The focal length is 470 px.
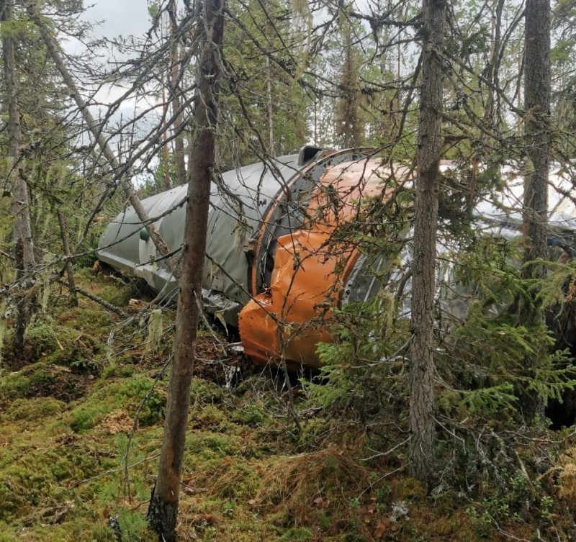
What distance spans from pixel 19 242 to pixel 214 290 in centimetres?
317

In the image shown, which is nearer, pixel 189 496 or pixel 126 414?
pixel 189 496

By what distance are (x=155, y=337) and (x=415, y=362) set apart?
206cm

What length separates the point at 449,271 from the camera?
5.06 metres

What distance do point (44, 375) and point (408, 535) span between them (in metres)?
5.71

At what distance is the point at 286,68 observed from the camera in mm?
3424

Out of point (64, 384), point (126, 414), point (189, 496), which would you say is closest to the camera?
point (189, 496)

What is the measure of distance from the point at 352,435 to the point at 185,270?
8.27ft

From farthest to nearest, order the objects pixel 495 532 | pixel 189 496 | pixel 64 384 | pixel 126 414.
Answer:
pixel 64 384 > pixel 126 414 > pixel 189 496 > pixel 495 532

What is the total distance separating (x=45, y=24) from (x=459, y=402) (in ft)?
26.8

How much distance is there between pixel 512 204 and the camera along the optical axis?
16.2 feet

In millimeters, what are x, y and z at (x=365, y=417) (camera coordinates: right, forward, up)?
(760, 4609, -1435)

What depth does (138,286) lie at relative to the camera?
459 inches

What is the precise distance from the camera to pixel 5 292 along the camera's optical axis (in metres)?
3.09

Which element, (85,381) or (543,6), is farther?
(85,381)

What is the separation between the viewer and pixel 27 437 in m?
5.40

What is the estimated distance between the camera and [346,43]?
13.6 ft

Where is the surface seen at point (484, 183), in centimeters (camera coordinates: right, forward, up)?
(178, 426, 80)

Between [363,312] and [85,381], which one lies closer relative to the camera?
[363,312]

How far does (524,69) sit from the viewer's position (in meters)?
4.92

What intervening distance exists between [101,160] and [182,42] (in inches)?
49.0

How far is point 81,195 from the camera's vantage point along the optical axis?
3309 mm

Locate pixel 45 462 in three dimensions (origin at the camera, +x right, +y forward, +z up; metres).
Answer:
(-2.47, 4.79, -1.95)
